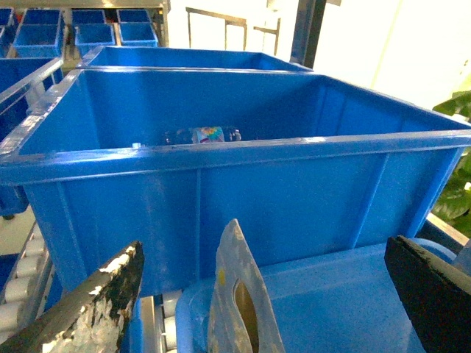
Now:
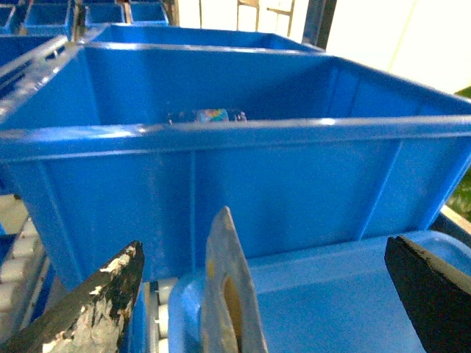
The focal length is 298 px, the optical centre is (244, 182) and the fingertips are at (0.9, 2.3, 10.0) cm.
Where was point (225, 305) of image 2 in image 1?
[238, 309]
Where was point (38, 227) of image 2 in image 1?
[50, 244]
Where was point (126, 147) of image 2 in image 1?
[134, 167]
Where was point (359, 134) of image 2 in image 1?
[349, 150]
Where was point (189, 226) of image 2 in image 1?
[193, 240]
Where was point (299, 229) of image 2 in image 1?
[294, 240]
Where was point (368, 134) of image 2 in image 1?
[357, 149]
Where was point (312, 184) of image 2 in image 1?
[306, 198]
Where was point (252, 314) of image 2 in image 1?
[267, 313]
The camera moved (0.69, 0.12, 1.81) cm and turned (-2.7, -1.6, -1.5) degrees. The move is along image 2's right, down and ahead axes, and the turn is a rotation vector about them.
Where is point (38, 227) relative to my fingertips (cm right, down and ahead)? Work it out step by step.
In image 1: (50, 244)
Lens distortion: small
With the camera's turn undone = (50, 244) rotated by (2.7, 1.6, 1.5) degrees = (62, 224)
Shift in x = 62 - 38 = 24 px
Pixels from centre = 62 - 244 = -182 px
Depth = (focal length * move right - pixels from centre * move ahead) / shift = (298 * 0.69 - (-182) * 1.81) / 24 = (205.62 - (-329.42)) / 24 = 535.04 / 24 = 22.3 cm
Right of the camera ~ -15.6 cm
Down from the camera ~ 3.5 cm
Offset = (right, down, depth) - fingertips = (-15.6, 3.5, 22.3) - (0.9, 2.3, 10.0) = (-16.5, 1.2, 12.3) cm
Between the fingers? no
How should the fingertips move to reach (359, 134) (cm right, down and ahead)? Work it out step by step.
In image 1: (349, 150)
Lens distortion: small
With the camera's turn undone = (349, 150) rotated by (2.7, 1.6, 1.5) degrees = (360, 138)
Shift in y = 138 - 134 = 4 px, too small to triangulate
Depth by eye ~ 25.2 cm
Right of the camera = (x - centre x) * depth / focal length = (359 - 244) * 25.2 / 298 = 9.7 cm
Down from the camera = (y - centre y) * depth / focal length = (134 - 182) * 25.2 / 298 = -4.1 cm
Offset = (right, down, depth) - fingertips = (9.7, -4.1, 25.2) - (0.9, 2.3, 10.0) = (8.8, -6.4, 15.2) cm
Between the fingers? no
